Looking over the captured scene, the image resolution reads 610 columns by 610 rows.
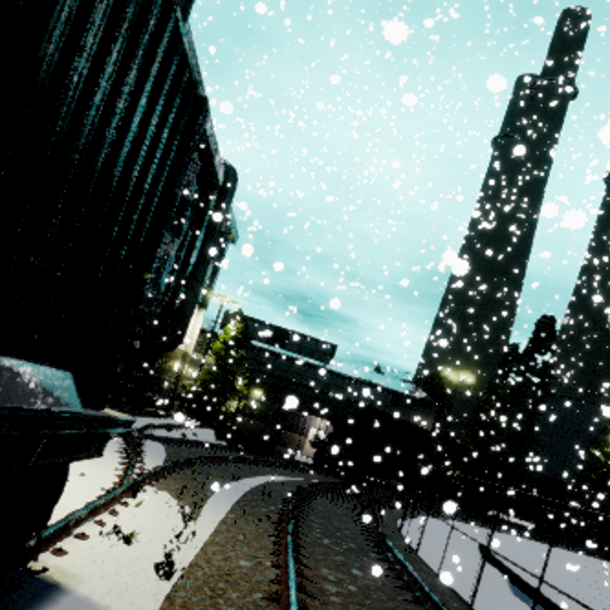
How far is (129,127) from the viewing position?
12.0 feet

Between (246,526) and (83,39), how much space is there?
27.8ft

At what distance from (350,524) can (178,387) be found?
34.2m

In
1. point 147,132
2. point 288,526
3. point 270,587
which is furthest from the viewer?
point 288,526

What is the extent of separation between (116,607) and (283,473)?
771 inches

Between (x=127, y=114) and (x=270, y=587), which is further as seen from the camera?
(x=270, y=587)

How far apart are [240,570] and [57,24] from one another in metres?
6.05

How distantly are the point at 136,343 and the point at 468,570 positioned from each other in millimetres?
23977

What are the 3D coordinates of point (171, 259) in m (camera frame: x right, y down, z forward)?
(-8.09, -2.54, 35.21)

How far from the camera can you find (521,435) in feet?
183

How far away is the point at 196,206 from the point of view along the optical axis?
122 feet

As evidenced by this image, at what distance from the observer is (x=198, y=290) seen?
36.3 meters

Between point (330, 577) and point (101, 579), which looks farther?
point (330, 577)

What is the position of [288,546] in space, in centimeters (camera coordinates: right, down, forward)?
(-25, 339, 783)

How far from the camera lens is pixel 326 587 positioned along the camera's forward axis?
23.7 ft

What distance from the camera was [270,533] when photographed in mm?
9338

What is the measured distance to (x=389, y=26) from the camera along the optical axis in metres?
2.88

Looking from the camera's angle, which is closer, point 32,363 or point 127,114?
point 32,363

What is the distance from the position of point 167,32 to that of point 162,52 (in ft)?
0.41

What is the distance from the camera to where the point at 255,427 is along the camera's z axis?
161 ft

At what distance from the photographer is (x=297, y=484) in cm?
1996

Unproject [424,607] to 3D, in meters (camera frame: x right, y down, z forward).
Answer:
(1.64, 4.24, 7.83)

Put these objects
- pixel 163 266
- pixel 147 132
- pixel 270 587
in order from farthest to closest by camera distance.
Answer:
pixel 163 266 → pixel 270 587 → pixel 147 132
